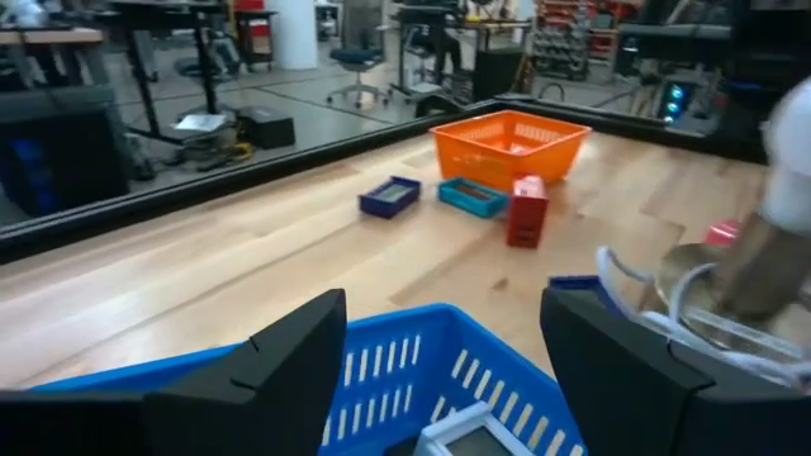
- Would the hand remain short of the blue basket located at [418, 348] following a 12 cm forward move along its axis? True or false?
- False.
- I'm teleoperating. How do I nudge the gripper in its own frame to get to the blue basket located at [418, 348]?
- Left 0.6 cm / down 5.4 cm / forward 5.5 cm.
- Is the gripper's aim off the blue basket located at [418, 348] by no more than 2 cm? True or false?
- False.
